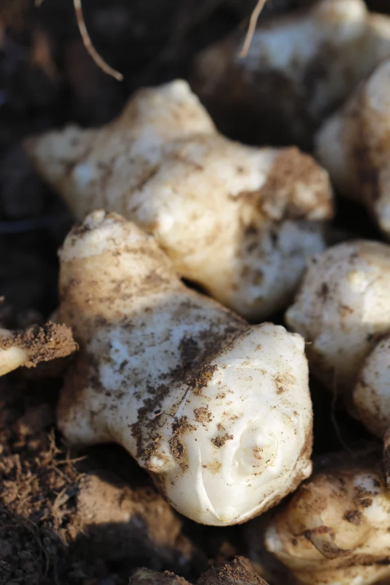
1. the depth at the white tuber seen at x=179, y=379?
193 mm
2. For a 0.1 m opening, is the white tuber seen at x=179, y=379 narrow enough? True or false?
true
